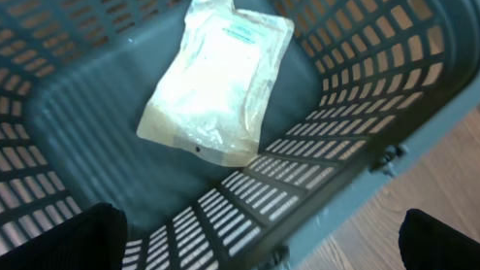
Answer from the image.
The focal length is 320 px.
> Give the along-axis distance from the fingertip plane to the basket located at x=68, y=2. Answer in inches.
About 9.5 in.
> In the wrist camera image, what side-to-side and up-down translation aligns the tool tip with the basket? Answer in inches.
7.2 in to the left and 1.3 in up, roughly.
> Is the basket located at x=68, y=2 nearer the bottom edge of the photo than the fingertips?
No.
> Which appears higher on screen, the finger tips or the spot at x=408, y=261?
In the picture, the finger tips appear higher than the spot at x=408, y=261.
